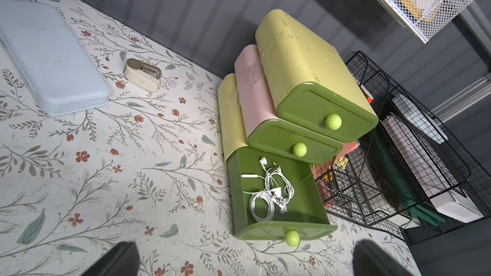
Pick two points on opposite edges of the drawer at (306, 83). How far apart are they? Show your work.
Physical size ≈ 25.5 cm
Edges: (264, 18), (344, 142)
Size in the image = √((344 - 264)² + (142 - 18)²) = 148 px
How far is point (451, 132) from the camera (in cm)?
71.6
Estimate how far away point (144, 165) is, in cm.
34.6
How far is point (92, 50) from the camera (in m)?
0.42
